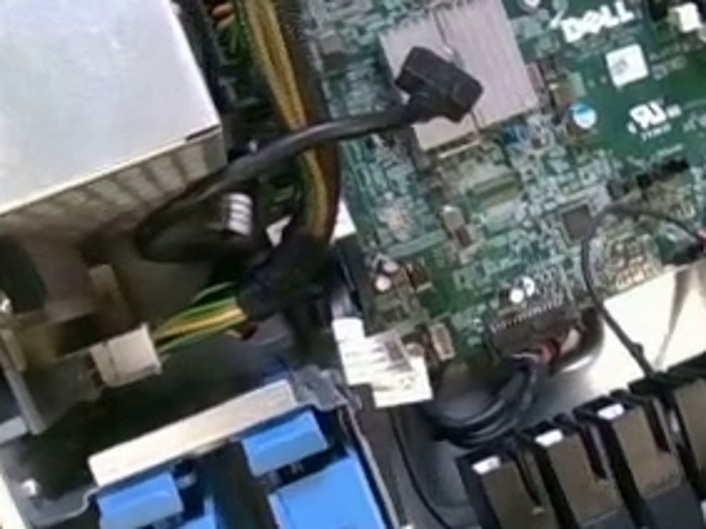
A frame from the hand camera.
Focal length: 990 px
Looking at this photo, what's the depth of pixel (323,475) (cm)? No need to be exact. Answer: 21 centimetres or so.
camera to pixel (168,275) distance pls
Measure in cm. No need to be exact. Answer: The depth is 34 centimetres.
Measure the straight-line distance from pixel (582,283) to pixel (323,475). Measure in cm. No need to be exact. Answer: I get 18 centimetres.
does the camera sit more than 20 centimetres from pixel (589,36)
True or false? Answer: True
